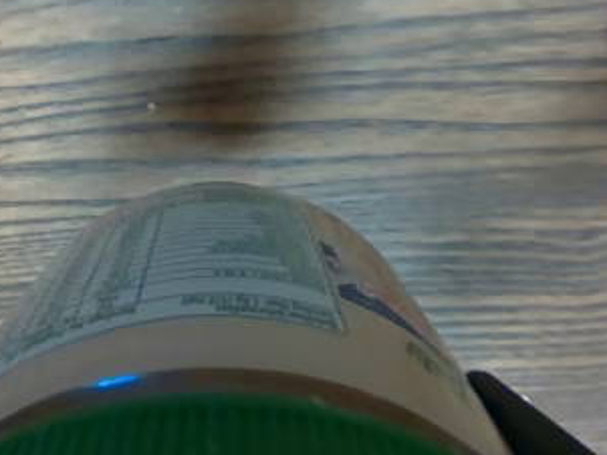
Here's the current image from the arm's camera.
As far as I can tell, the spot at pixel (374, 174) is 174 mm from the camera.
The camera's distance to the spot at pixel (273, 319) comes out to 70 mm.
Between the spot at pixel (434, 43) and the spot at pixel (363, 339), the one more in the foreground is the spot at pixel (363, 339).
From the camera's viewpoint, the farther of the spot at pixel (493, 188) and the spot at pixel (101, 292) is the spot at pixel (493, 188).
